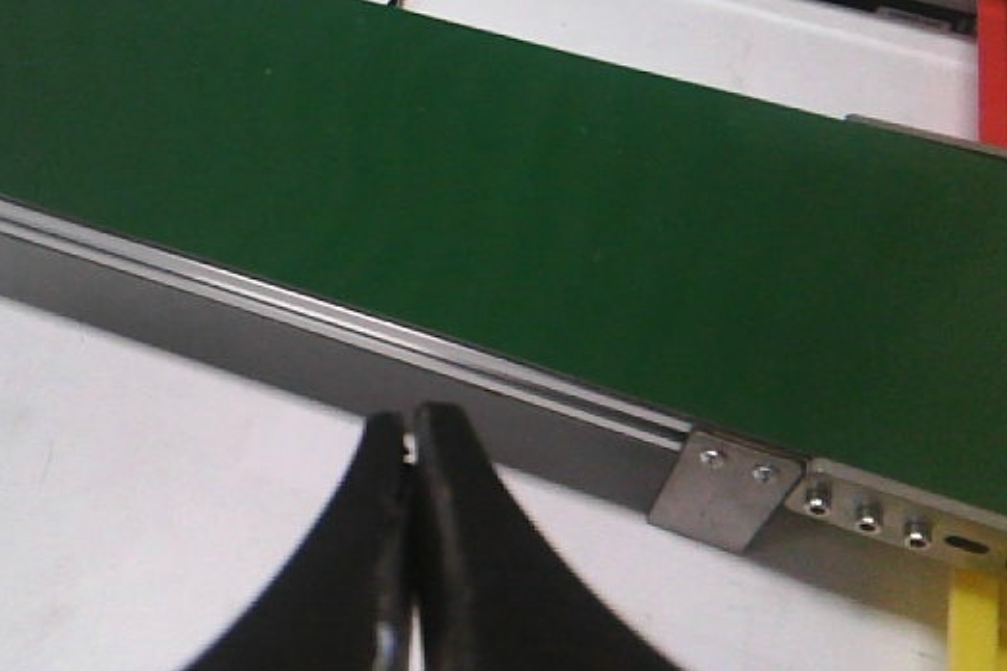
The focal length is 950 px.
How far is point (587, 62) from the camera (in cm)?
38.4
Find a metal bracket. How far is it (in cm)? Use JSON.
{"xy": [726, 486], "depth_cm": 29.9}
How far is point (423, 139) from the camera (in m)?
0.356
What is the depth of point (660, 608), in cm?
32.0
